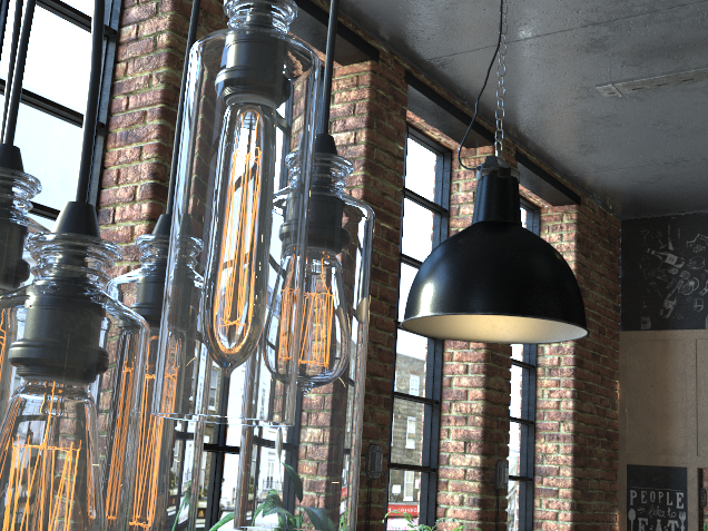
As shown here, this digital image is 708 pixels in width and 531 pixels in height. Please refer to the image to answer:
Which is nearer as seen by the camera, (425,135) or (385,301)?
(385,301)

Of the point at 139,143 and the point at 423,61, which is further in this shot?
the point at 423,61

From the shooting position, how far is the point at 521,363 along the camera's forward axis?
19.7ft

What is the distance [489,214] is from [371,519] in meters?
1.72

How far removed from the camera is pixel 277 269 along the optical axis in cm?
52

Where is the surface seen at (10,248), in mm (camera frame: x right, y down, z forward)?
(-185, -9, 518)

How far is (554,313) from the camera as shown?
2.62 meters

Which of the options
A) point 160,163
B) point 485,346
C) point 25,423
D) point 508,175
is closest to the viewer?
point 25,423

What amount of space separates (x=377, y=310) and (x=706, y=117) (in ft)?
6.88

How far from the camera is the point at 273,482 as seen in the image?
0.60 m

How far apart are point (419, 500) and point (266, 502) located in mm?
4487

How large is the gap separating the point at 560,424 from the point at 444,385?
1240 millimetres

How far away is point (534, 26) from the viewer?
415 cm

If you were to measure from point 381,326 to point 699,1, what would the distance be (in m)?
1.80

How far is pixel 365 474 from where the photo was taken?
4019mm

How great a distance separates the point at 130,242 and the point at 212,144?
104 inches

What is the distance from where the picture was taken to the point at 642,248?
6.81 m

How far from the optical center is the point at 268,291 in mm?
518

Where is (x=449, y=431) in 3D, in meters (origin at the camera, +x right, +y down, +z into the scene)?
(0.49, 0.85, 5.06)

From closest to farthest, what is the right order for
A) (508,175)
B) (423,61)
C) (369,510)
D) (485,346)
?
(508,175)
(369,510)
(423,61)
(485,346)

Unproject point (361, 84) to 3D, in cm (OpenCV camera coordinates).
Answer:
(3, -79, 428)

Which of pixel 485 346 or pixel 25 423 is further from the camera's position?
pixel 485 346

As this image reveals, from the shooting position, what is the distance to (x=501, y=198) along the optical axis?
2.84 m
